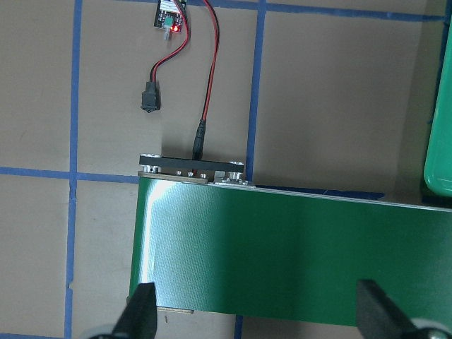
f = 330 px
how far left right up down to get on the green tray at column 438, row 162
(Unit: mm) 266 millimeters to the right, 37 millimeters up.
How far forward is the green tray at column 438, row 162, measured from the fingertips along where the gripper points? (Unit: mm) 282 millimeters.
